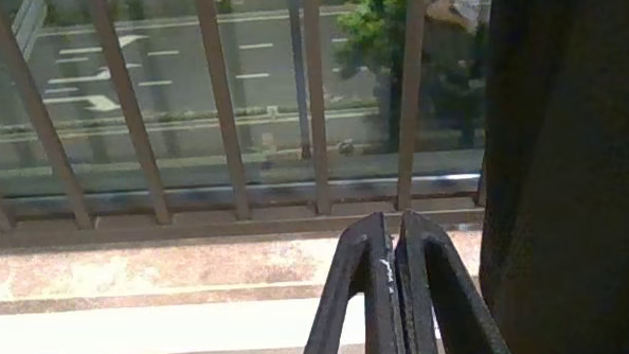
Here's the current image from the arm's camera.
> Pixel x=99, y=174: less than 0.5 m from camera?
No
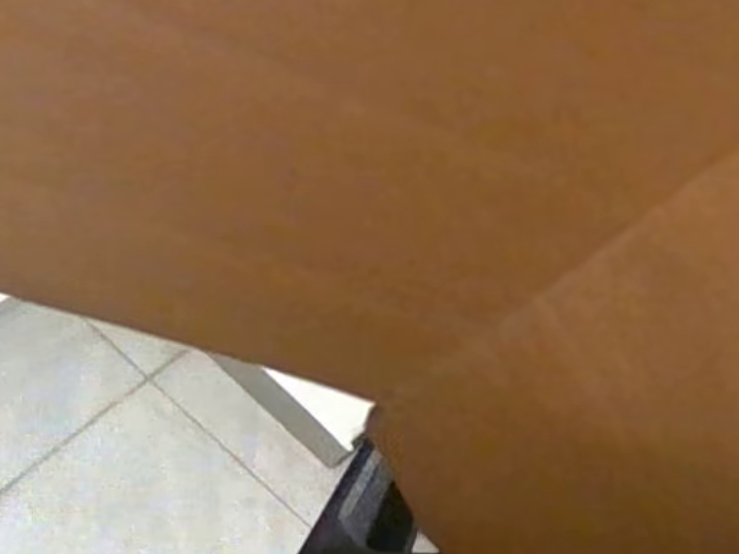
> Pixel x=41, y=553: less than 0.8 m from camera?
No
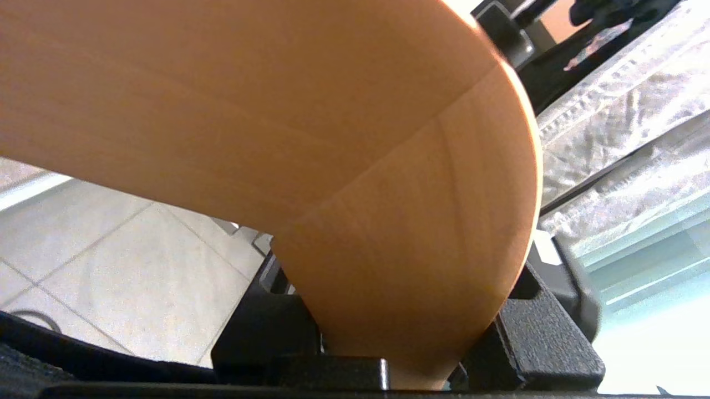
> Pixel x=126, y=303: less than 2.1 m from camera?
Yes
